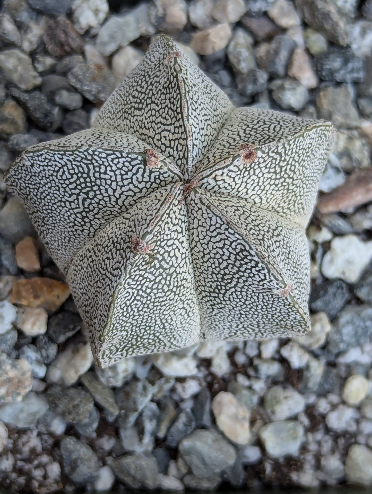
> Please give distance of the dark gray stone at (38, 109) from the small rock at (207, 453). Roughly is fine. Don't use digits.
sixty-seven millimetres
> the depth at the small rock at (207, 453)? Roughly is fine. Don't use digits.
one hundred twenty millimetres
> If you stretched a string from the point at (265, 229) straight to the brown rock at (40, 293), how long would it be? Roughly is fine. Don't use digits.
forty-three millimetres
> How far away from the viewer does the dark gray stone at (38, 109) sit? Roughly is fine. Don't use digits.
one hundred twenty-eight millimetres
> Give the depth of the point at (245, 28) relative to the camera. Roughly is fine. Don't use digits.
one hundred thirty-nine millimetres
